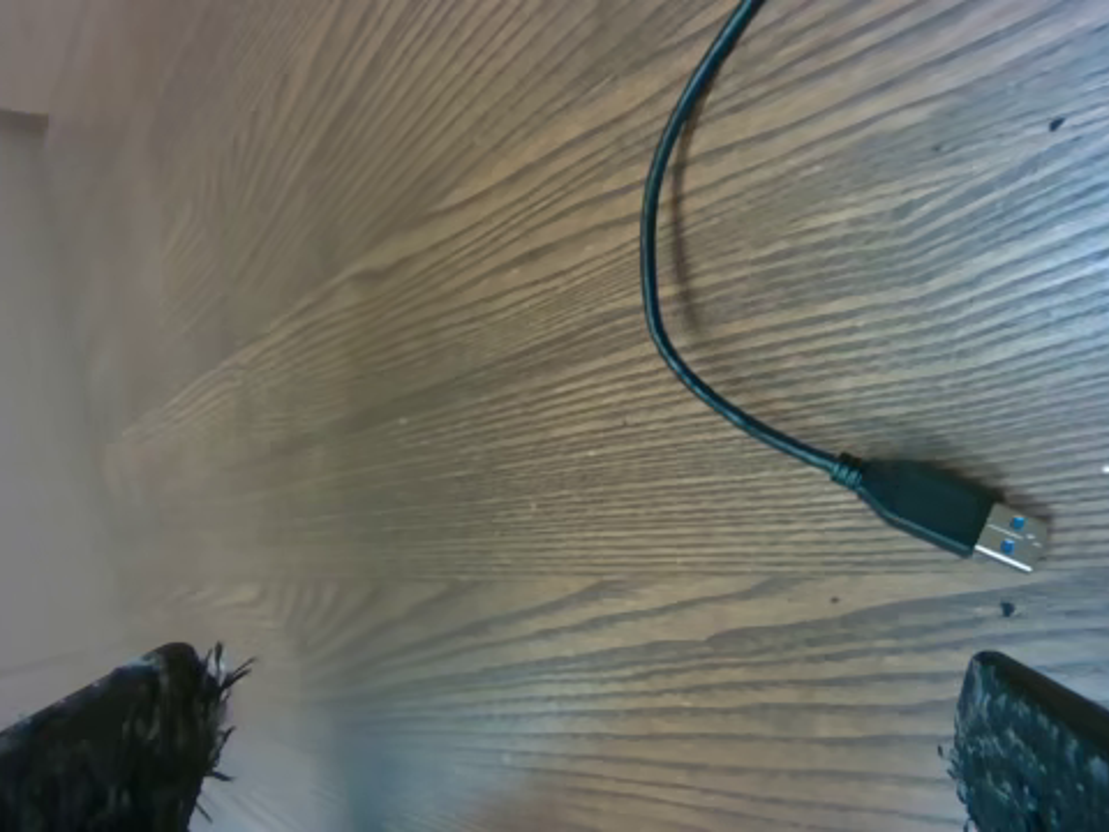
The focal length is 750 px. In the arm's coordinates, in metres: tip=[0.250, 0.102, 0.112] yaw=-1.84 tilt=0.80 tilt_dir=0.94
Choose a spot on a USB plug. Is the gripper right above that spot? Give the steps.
USB plug: at (939, 507)
Spot straight below the gripper: (928, 505)
Offset right in the picture ≈ 0.001 m
Offset up in the picture ≈ -0.001 m
Picture right, in the arm's axes = (cos(yaw), sin(yaw)) = (cos(-1.84), sin(-1.84)) = (-0.266, -0.964)
Picture up, in the arm's axes = (-sin(yaw), cos(yaw)) = (0.964, -0.266)
Move = offset right × picture right + offset up × picture up = 0.001 × (-0.266, -0.964) + (-0.001) × (0.964, -0.266) = (-0.001, -0.001) m
New position = tip + move = (0.250, 0.102) + (-0.001, -0.001) = (0.249, 0.101) m
Length of the move = √((-0.001)² + (-0.001)²) = 0.001 m
Lined up (within 0.02 m)? 0.001 < 0.02, so yes
